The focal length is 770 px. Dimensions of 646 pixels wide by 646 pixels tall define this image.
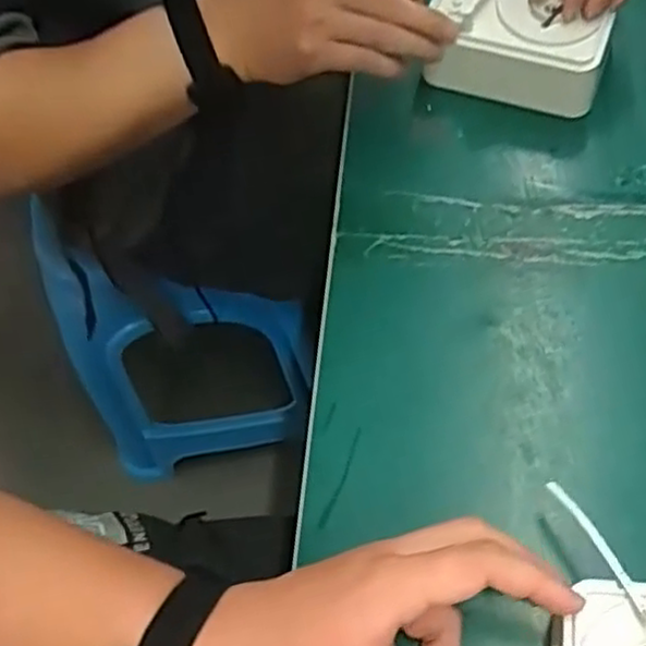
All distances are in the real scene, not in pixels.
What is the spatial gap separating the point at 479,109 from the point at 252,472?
0.784m

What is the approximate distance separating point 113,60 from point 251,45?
0.288 feet

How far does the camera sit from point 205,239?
2.357ft

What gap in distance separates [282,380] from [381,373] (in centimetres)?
57.9

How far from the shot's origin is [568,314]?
469 millimetres

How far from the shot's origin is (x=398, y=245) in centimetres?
51.4

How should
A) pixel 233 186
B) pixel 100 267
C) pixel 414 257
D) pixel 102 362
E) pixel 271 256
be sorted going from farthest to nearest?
pixel 102 362 > pixel 100 267 > pixel 271 256 > pixel 233 186 > pixel 414 257

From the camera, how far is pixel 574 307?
18.54 inches

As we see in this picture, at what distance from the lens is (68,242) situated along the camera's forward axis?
79.7cm

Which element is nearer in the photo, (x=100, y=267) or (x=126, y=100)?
(x=126, y=100)

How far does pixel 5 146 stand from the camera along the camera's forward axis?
21.57 inches

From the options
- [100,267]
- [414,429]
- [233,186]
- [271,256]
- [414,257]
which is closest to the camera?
[414,429]

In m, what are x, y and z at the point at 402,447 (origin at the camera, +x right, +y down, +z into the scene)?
(0.047, 0.073, 0.442)

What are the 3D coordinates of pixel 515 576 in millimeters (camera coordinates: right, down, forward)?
(85, 112, 320)

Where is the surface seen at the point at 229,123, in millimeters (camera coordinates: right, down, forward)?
(-64, -143, 613)

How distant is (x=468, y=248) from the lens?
0.507 metres

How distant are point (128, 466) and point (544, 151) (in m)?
0.857

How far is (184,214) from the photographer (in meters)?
0.692

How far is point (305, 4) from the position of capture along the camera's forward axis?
492mm

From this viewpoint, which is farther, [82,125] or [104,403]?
[104,403]

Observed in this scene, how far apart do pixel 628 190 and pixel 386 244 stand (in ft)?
0.555

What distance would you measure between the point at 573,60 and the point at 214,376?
0.635m

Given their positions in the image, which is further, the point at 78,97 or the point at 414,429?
the point at 78,97
